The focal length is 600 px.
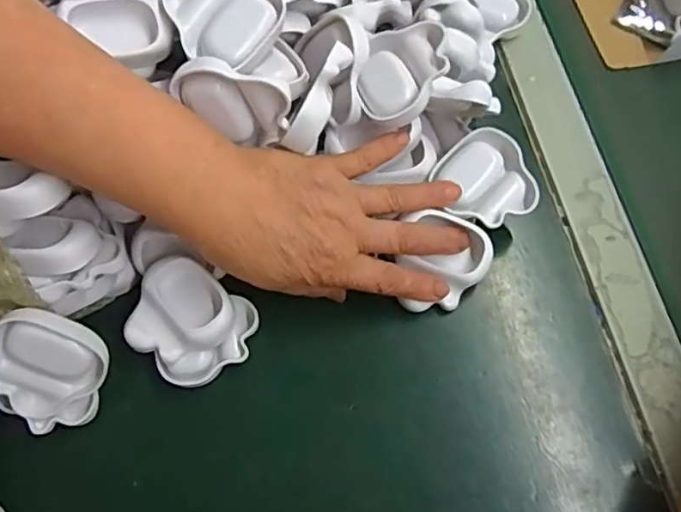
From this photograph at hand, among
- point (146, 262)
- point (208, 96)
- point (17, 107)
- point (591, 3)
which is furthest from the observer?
point (591, 3)

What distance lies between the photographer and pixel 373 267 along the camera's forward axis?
343mm

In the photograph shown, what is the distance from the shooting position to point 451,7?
1.302ft

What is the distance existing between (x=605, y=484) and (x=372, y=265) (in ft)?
0.592

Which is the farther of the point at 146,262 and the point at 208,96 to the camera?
the point at 146,262

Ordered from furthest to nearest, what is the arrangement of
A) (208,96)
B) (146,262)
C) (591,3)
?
(591,3) > (146,262) > (208,96)

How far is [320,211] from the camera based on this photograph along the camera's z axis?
33.2 centimetres

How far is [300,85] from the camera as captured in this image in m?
0.338

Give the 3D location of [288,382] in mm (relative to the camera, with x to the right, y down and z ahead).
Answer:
(-33, 79, 369)

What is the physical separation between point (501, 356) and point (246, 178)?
0.187m

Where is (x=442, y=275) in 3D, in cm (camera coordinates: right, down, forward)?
(6.2, 1.2, 36.7)

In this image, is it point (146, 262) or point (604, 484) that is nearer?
point (604, 484)

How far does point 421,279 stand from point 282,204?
0.314ft

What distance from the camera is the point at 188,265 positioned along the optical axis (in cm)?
36.3

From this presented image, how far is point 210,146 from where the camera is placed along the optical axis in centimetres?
31.1

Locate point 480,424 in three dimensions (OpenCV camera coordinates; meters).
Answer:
(0.082, 0.100, 0.350)

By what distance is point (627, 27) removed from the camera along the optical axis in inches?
18.23

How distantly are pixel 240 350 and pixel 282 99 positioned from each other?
0.481 ft

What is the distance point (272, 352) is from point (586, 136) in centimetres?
26.3

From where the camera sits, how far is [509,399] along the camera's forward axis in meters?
0.355

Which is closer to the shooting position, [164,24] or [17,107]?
[17,107]

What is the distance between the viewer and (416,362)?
0.366 metres

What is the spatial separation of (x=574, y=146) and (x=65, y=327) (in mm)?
350
